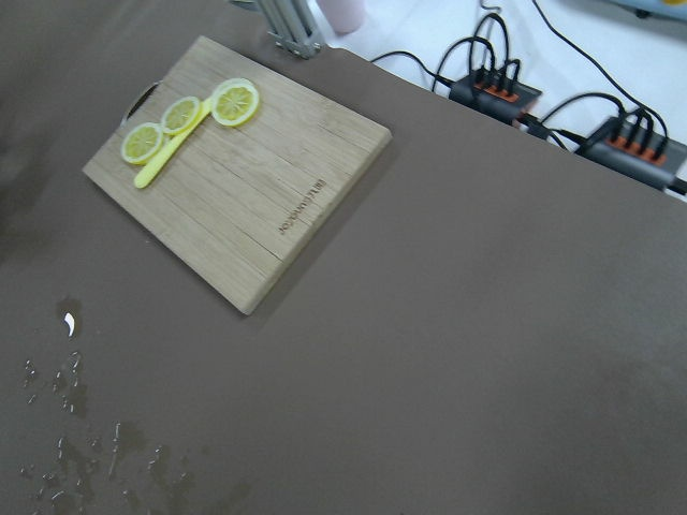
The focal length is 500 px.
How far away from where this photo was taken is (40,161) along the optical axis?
69.9 cm

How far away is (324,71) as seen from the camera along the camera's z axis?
1.914 feet

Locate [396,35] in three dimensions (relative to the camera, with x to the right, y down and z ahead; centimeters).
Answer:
(7.4, -31.7, 71.4)

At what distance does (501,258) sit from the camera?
17.45 inches

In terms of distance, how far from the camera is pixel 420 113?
526 millimetres

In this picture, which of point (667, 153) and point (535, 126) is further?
point (535, 126)

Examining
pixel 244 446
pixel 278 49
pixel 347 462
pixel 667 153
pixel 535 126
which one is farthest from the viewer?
pixel 278 49

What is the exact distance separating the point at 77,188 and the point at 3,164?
0.170m

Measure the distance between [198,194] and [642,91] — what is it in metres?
0.514

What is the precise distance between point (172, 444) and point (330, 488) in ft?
0.540

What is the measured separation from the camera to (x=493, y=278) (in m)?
0.439

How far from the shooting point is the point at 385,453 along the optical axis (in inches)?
16.25

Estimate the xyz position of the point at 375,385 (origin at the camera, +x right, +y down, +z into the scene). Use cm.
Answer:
(2.7, 11.4, 43.6)

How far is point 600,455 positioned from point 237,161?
44.5 cm

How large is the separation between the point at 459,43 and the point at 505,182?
0.278 meters

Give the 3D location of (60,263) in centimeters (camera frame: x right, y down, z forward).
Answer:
(-35.0, 0.9, 61.1)

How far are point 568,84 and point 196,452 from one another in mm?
575

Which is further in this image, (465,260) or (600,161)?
(600,161)

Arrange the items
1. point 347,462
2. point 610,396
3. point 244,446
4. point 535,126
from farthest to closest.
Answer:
1. point 535,126
2. point 244,446
3. point 347,462
4. point 610,396

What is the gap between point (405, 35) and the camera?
0.708 m

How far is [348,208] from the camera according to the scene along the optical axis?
512 millimetres

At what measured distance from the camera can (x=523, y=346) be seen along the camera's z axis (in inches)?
16.16

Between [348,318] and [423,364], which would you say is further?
[348,318]
